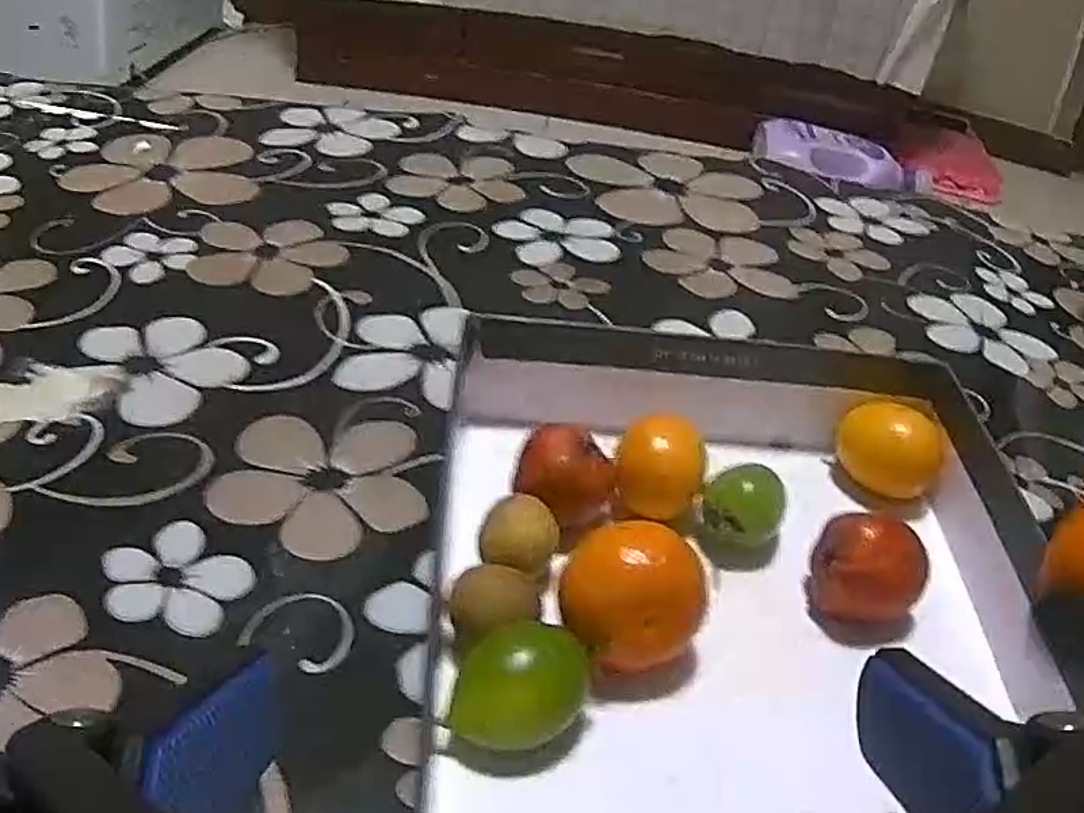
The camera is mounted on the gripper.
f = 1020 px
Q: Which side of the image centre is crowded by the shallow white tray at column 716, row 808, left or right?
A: right
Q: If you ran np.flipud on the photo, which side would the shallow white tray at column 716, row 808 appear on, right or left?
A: right
